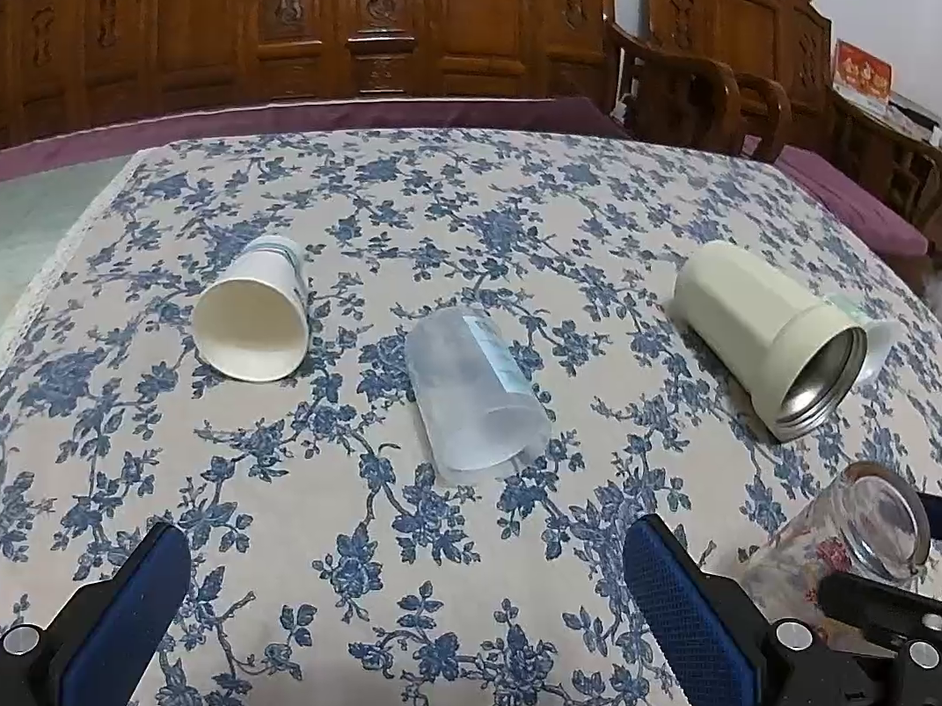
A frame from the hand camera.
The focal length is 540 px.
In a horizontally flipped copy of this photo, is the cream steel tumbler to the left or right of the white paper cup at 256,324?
Left.

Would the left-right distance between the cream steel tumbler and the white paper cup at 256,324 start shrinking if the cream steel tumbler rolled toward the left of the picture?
Yes.

